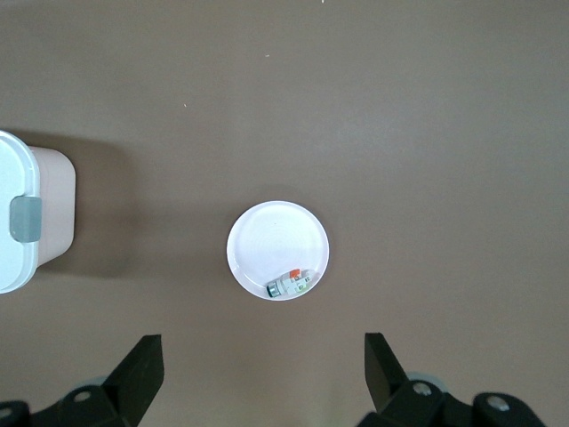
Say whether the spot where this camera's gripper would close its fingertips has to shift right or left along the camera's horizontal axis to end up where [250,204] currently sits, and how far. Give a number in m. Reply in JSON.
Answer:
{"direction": "left", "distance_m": 0.055}

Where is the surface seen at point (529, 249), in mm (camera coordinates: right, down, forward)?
(445, 64, 625)

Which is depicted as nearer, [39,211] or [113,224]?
[39,211]

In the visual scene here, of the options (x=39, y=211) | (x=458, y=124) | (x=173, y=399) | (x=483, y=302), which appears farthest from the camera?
(x=173, y=399)

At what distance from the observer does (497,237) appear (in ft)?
2.046

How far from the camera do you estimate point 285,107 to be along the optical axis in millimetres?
601

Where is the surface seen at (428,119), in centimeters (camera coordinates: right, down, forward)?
(24.9, -16.6, 59.9)

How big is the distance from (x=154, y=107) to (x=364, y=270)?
0.481m

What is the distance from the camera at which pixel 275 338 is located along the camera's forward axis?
25.98 inches

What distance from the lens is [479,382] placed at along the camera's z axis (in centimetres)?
66.3

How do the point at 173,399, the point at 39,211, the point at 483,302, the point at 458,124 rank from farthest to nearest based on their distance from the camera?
1. the point at 173,399
2. the point at 483,302
3. the point at 458,124
4. the point at 39,211

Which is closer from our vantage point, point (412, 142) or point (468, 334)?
point (412, 142)

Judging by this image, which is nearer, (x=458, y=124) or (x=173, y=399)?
(x=458, y=124)

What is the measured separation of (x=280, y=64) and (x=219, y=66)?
0.106m

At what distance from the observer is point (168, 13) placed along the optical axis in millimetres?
584

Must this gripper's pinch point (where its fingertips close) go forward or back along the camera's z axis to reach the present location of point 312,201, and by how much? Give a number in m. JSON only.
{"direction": "forward", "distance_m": 0.459}

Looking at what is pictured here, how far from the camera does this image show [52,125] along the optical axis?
0.613 metres

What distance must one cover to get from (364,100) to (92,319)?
65.6cm

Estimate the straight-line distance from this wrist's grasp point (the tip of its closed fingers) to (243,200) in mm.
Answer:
474

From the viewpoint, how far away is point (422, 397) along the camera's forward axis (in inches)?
3.93

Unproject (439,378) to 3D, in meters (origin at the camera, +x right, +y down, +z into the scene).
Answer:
(0.298, 0.318, 0.664)

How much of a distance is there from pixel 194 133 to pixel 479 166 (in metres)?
0.511

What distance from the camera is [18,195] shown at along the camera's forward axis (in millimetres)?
474

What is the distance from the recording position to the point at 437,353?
0.657 metres

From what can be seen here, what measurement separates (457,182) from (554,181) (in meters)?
0.172

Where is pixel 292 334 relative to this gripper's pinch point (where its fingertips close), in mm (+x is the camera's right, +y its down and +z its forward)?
(23, 170, 494)

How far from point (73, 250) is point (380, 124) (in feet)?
2.003
